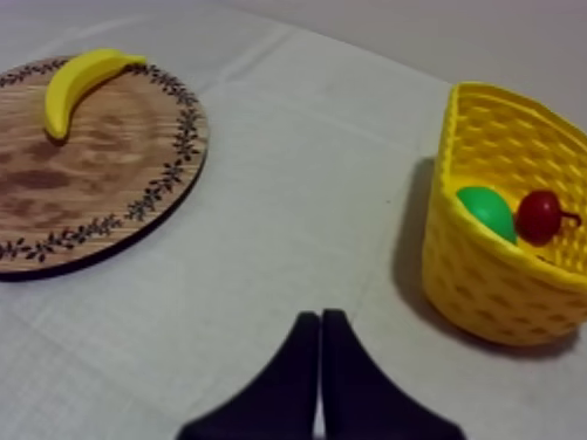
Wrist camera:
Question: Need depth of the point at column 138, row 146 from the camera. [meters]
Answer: 0.393 m.

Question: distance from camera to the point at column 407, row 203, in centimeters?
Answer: 41.0 cm.

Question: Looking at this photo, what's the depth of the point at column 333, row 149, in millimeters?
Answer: 444 mm.

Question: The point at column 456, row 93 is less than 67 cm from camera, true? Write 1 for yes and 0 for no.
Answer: 1

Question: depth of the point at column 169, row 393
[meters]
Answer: 0.256 m.

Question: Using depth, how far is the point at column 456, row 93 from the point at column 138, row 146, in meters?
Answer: 0.281 m.

